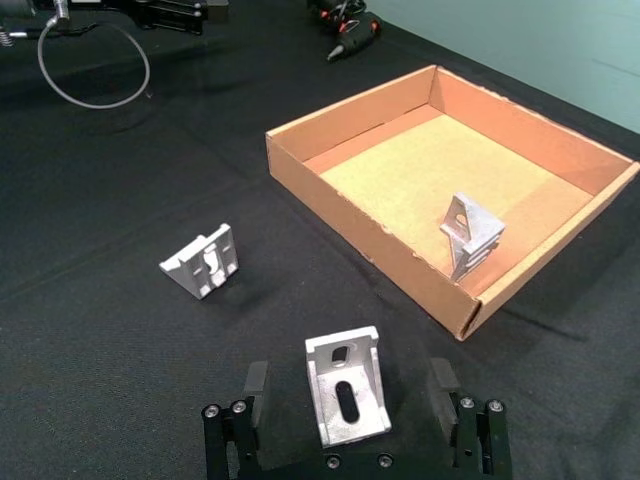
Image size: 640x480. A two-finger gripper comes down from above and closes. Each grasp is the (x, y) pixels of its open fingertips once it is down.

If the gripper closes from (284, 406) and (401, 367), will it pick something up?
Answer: Yes

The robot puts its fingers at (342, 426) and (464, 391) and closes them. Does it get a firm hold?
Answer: No

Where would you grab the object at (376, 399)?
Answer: [[274, 380], [410, 371]]

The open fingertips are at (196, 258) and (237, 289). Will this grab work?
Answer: Yes

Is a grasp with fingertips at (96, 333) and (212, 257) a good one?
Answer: No

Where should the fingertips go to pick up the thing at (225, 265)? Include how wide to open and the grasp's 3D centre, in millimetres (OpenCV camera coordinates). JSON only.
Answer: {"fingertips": [[169, 300], [239, 240]], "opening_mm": 60, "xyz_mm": [-71, 18, 249]}

